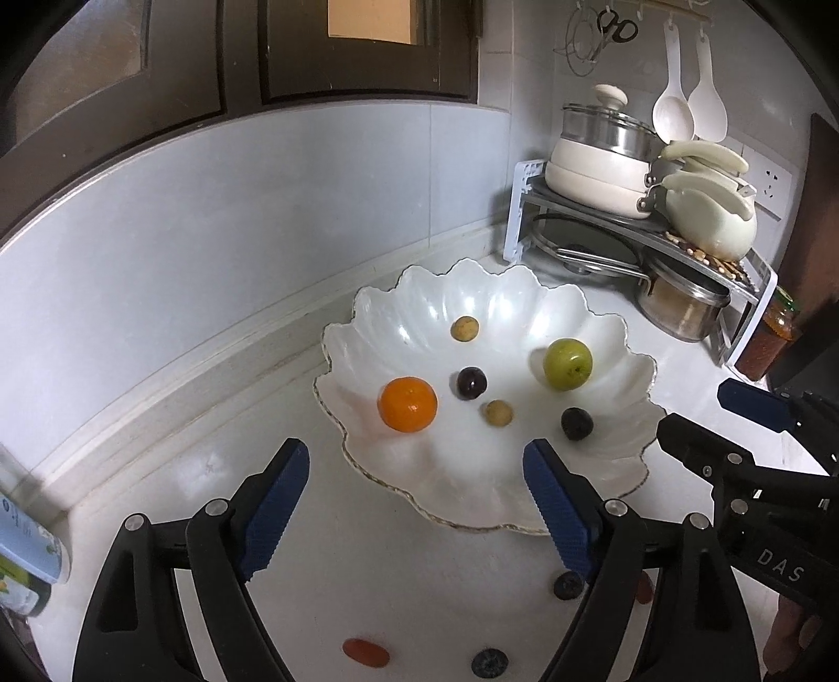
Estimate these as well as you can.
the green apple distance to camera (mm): 262
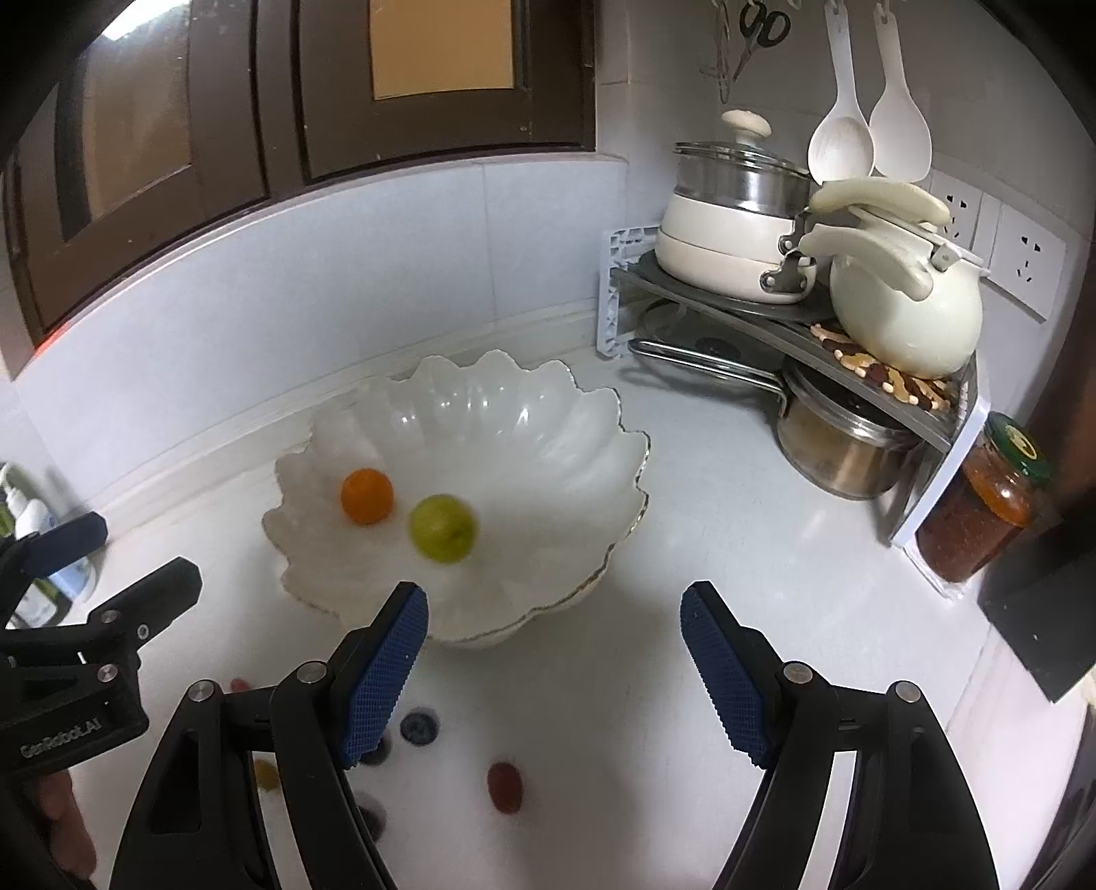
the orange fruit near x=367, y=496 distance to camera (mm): 304
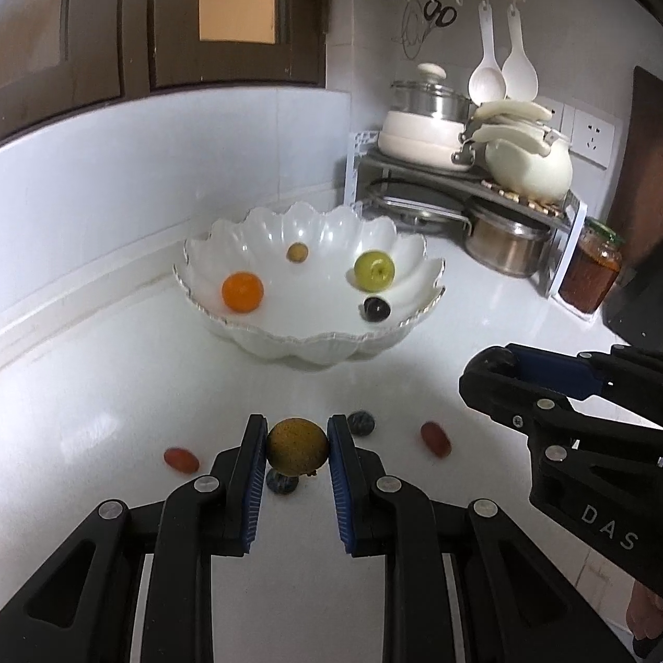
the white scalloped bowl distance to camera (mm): 339
